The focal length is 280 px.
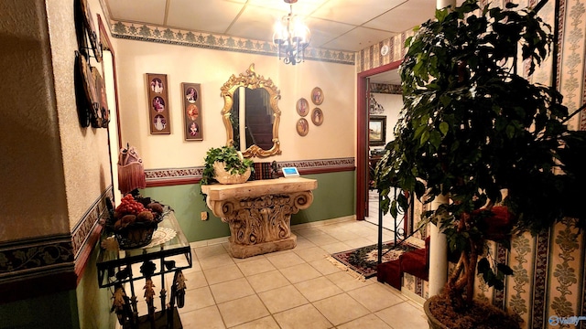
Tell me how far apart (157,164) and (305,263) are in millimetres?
2129

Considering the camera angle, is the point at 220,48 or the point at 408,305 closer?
the point at 408,305

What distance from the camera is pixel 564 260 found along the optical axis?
1.54 meters

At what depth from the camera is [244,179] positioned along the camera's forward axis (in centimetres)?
345

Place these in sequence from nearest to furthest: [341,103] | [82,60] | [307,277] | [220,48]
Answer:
1. [82,60]
2. [307,277]
3. [220,48]
4. [341,103]

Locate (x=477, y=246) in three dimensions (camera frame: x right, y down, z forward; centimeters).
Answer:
(96, 43, 145)

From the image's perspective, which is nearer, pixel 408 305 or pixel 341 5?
pixel 408 305

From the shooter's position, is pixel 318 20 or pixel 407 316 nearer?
pixel 407 316

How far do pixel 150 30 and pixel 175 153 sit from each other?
146 centimetres

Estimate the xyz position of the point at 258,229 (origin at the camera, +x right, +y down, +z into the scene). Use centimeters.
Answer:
(-42, 80, 340)

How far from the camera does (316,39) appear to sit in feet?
12.7

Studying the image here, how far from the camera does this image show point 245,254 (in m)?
3.29

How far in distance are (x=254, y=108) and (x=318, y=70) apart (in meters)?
1.22

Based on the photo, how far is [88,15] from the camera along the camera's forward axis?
1.59m

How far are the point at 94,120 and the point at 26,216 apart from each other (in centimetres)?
72

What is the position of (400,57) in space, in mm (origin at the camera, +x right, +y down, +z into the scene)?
(1417, -1417, 3668)

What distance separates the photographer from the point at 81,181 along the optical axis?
1.30m

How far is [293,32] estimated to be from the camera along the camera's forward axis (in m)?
2.61

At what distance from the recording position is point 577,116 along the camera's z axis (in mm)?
1528

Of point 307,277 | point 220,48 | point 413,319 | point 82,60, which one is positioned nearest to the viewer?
point 82,60

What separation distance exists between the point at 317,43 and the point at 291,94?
80 cm

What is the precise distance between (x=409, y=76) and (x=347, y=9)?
6.25 feet

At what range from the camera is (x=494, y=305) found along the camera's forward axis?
1854 millimetres
